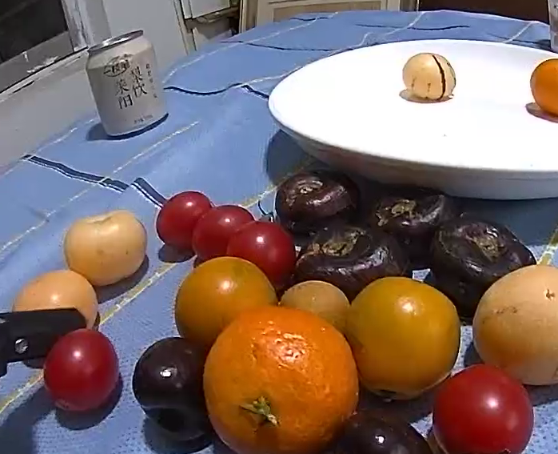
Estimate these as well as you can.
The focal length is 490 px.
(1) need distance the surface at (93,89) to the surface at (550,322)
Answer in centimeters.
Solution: about 42.7 centimeters
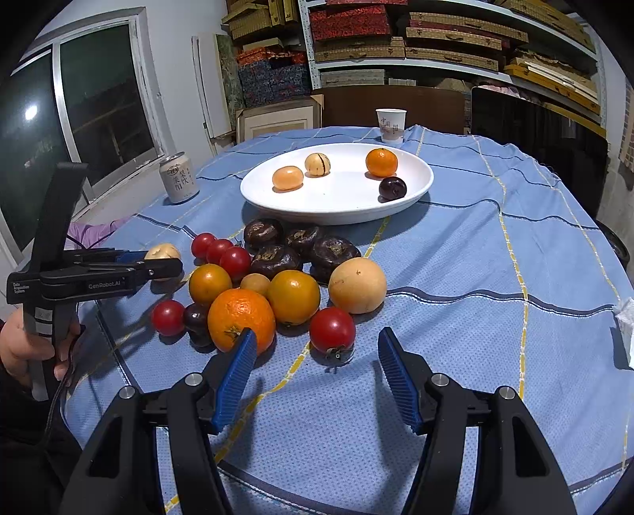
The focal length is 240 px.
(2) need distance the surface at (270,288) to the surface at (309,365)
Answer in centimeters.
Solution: about 5.9 centimeters
